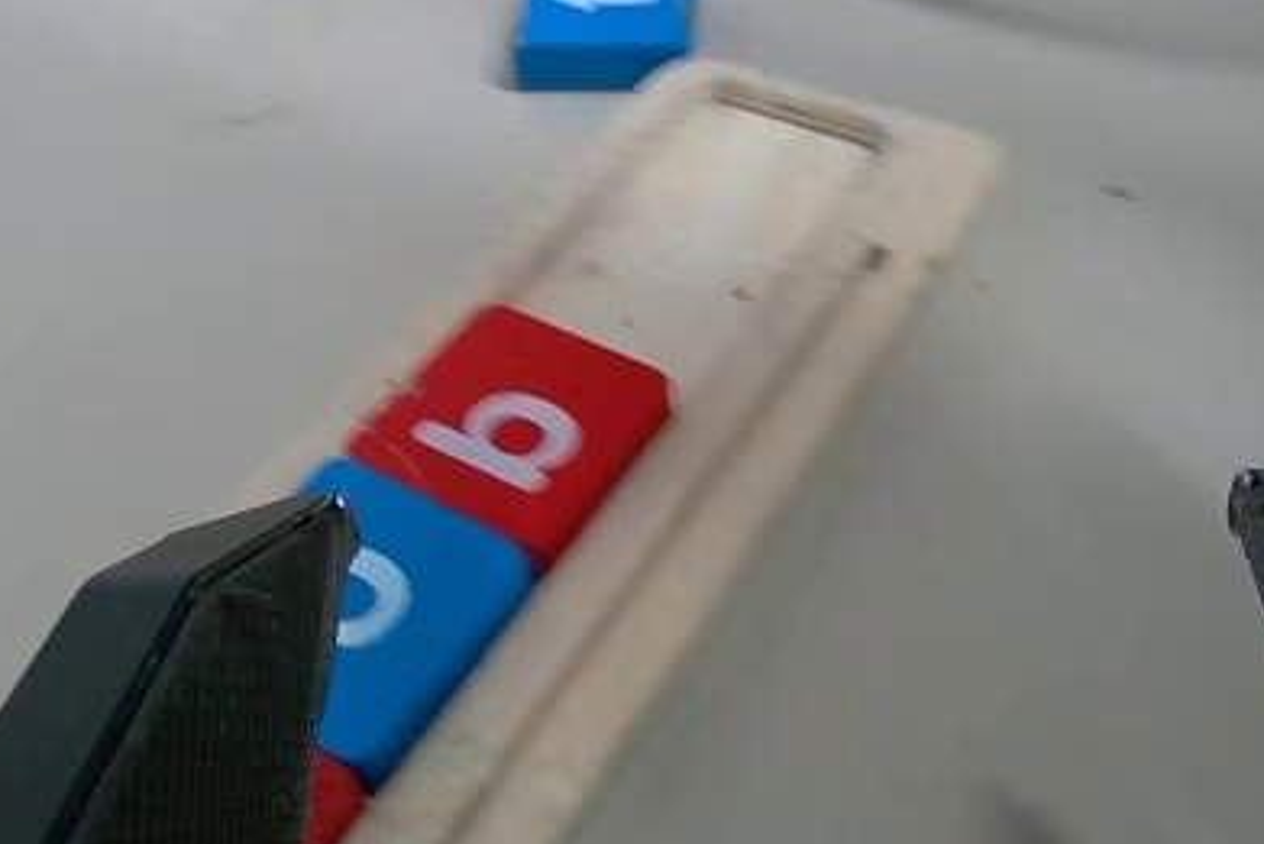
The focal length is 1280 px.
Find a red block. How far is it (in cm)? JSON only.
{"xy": [525, 422], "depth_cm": 15.6}
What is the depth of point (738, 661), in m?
0.142
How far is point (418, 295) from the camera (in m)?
0.186
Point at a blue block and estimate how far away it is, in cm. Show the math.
Position in the image: (609, 17)
Opposite edges: (522, 22), (693, 22)
Apparent size = 693 - 522 = 171 px
True size ≈ 2.9 cm
Depth = focal length · true size / apparent size = 1280 · 2.9 / 171 = 21.7 cm
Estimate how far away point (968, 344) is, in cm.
17.4
